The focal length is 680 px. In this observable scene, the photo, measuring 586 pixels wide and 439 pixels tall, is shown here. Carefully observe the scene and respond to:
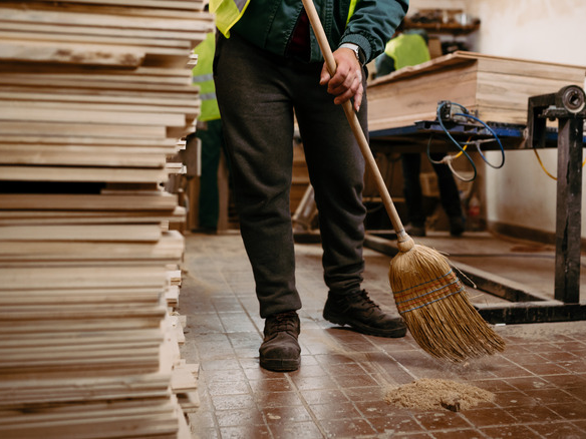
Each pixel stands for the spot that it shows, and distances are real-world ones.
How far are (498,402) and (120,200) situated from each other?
1.12m

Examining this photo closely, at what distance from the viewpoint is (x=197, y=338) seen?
8.03ft

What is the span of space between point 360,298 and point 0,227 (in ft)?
5.08

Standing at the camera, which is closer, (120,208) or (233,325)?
(120,208)

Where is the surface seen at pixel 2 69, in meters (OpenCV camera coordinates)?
(-0.50, -0.26, 1.18)

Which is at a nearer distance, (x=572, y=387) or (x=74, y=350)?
(x=74, y=350)

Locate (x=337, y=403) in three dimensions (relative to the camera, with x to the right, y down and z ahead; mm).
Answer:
(117, 480, 1766)

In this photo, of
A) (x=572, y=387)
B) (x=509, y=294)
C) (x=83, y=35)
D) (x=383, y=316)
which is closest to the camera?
(x=83, y=35)

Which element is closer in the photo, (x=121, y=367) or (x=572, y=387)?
(x=121, y=367)

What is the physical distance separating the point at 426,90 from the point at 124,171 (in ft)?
10.1

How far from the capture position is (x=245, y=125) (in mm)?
2160

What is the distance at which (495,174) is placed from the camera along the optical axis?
644 cm

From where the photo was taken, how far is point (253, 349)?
2308 millimetres

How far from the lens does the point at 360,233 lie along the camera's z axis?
97.6 inches

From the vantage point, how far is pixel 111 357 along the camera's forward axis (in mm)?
1217

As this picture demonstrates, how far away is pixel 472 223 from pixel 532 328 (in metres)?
4.11

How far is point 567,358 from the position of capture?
2.19 meters

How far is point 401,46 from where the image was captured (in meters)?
6.00

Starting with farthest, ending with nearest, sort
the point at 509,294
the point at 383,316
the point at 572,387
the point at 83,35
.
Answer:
the point at 509,294 > the point at 383,316 > the point at 572,387 > the point at 83,35

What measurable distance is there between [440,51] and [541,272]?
3441mm

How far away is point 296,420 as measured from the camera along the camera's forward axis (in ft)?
5.42

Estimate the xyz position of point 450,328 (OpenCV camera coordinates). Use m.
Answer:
(0.48, 0.34, 2.07)

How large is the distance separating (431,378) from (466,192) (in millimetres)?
5005
